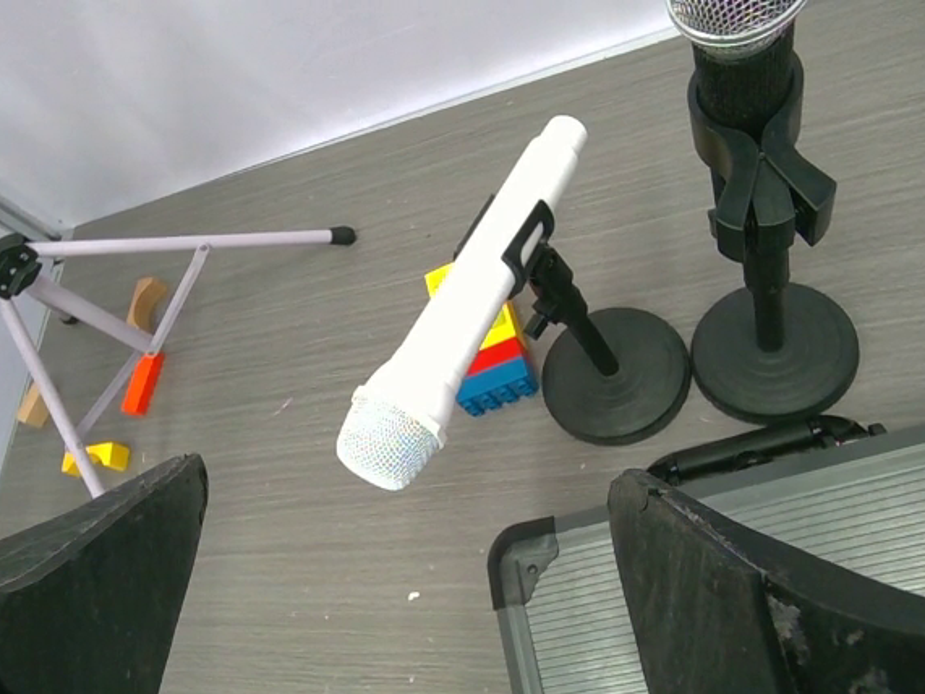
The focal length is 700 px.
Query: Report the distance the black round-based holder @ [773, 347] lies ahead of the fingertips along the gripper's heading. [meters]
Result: The black round-based holder @ [773, 347] is 0.25 meters ahead.
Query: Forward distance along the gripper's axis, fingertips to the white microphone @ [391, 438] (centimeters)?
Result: Around 11 centimeters to go.
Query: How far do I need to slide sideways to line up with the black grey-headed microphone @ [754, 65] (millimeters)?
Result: 137 millimeters right to line up with the black grey-headed microphone @ [754, 65].
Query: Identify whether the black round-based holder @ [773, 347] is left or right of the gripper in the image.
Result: Right, judging by the image.
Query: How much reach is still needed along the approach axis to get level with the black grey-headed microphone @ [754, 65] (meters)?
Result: 0.19 meters or so.
